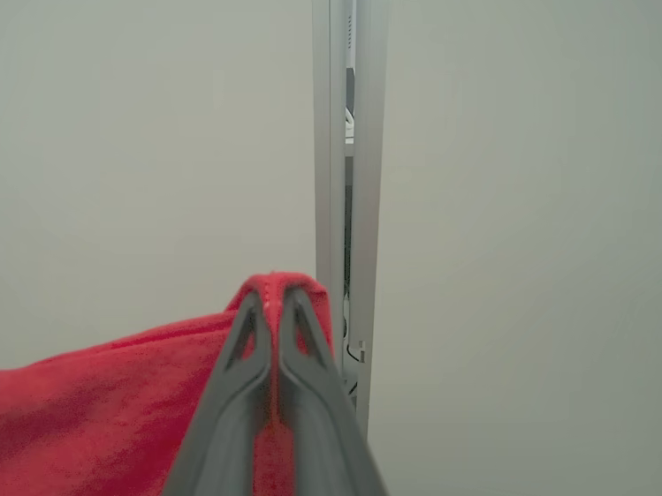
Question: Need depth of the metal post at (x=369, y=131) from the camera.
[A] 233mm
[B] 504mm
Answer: [B] 504mm

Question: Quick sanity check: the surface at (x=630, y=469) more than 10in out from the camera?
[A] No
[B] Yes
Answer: [B] Yes

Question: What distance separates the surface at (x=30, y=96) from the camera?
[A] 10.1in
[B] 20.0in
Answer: [B] 20.0in

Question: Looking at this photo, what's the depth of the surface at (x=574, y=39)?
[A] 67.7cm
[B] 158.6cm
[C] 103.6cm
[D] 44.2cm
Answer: [D] 44.2cm

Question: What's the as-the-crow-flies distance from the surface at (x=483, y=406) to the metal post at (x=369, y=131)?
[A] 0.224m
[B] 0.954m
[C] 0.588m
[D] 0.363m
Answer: [D] 0.363m

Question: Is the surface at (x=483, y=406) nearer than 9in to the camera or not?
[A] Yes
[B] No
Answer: [B] No

